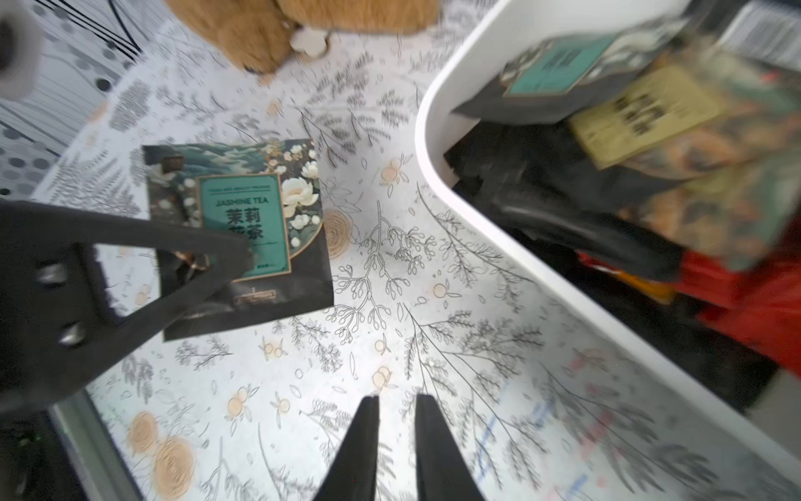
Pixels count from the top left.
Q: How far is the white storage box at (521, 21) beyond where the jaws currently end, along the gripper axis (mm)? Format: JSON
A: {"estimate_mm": 142}
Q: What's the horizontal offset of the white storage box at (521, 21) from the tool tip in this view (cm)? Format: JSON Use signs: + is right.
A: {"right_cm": 7.2}
